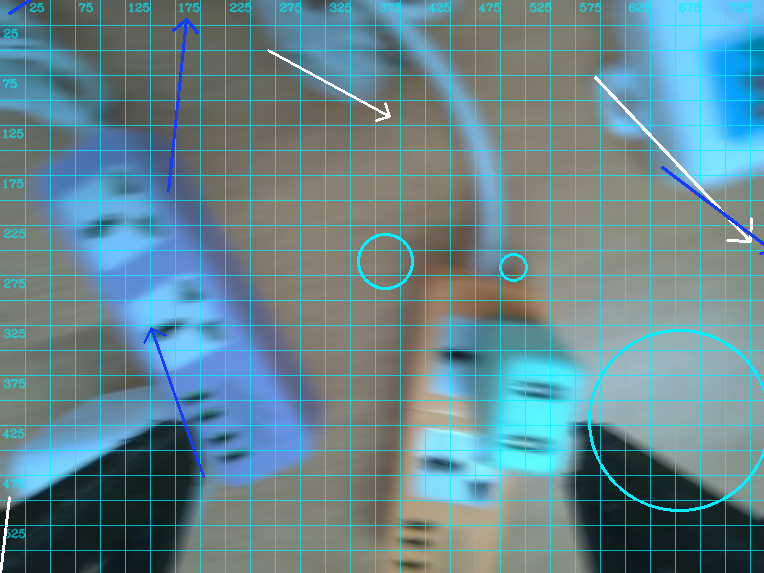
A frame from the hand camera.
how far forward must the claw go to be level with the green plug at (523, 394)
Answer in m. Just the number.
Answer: 0.042
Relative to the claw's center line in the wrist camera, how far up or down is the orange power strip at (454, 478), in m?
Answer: 0.090 down
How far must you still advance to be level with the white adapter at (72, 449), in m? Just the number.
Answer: 0.063
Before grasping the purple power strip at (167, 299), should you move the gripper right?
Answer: no
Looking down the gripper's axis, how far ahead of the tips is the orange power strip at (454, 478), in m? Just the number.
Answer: 0.072
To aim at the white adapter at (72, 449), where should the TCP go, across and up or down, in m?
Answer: 0.122 to the left / 0.067 down
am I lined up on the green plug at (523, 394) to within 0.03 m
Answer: no
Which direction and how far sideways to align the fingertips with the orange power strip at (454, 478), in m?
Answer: 0.031 to the right
